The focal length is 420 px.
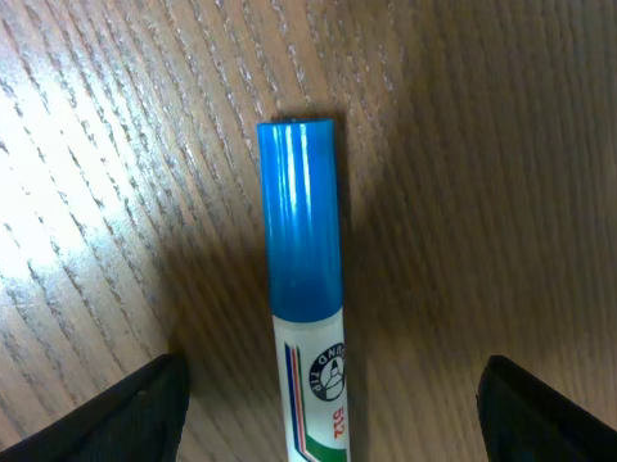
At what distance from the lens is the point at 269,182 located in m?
0.08

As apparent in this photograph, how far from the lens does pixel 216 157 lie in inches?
3.38

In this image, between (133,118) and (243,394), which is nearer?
(133,118)

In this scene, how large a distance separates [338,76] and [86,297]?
71 millimetres

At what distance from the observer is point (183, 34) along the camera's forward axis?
0.08m

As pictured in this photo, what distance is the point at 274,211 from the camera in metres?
0.08

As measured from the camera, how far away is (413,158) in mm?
91

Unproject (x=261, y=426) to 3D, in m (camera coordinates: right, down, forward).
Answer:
(-0.012, 0.050, 0.107)

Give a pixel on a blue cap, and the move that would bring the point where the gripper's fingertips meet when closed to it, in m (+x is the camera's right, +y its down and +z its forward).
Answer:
(305, 257), offset (-0.004, -0.029, -0.016)

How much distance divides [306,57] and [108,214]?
51 mm

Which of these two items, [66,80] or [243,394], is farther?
[243,394]

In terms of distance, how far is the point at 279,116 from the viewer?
8.5cm

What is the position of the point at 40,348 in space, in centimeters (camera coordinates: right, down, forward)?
(-5.8, 2.6, 9.3)

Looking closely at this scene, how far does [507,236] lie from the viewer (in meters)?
0.10

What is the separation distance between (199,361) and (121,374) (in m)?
0.02

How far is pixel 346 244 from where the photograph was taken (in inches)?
3.75

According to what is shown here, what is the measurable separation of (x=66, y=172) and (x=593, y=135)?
0.12 metres

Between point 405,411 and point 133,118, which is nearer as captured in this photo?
point 133,118
